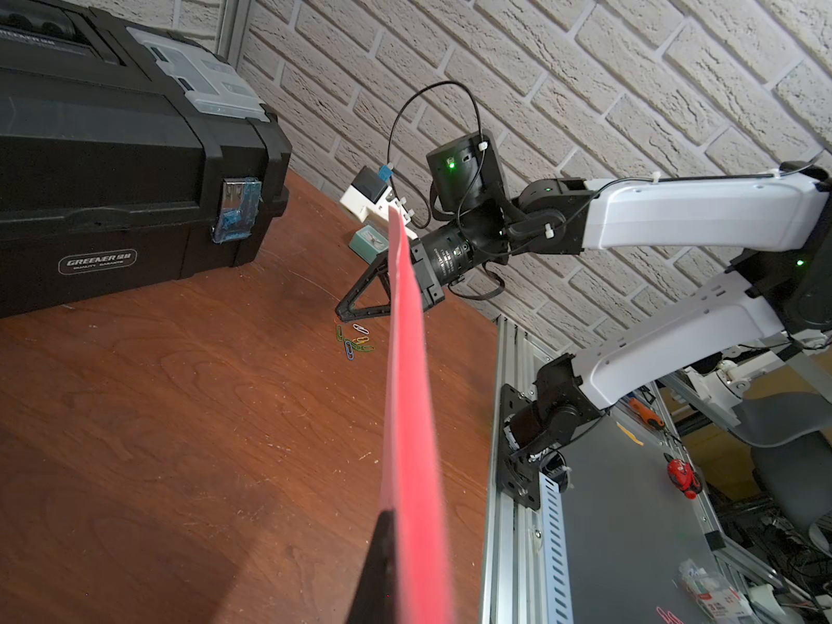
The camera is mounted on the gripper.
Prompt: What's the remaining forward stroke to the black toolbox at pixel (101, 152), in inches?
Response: It's 8.9 in.

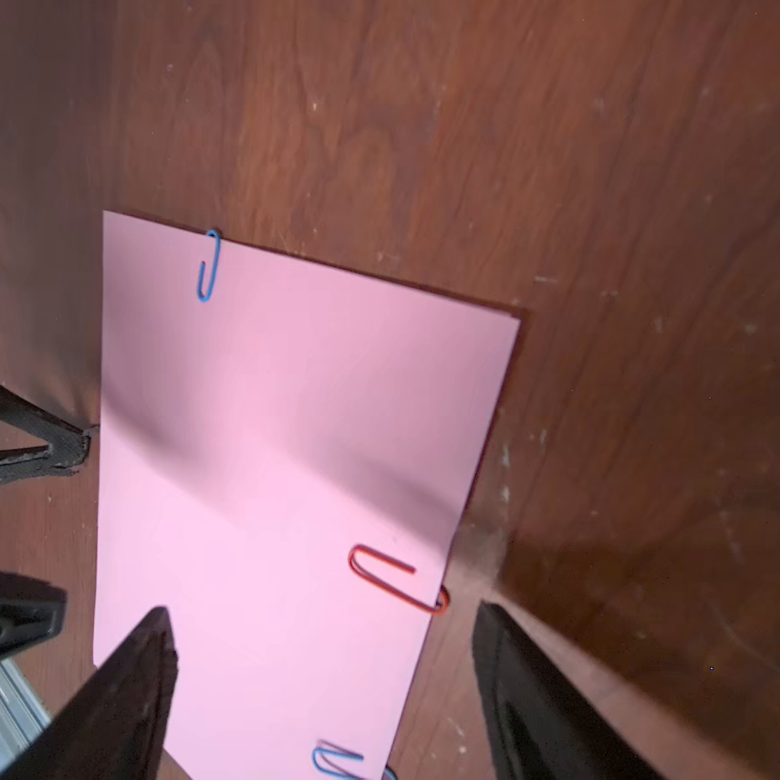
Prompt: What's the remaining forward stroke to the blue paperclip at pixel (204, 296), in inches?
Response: It's 2.9 in.

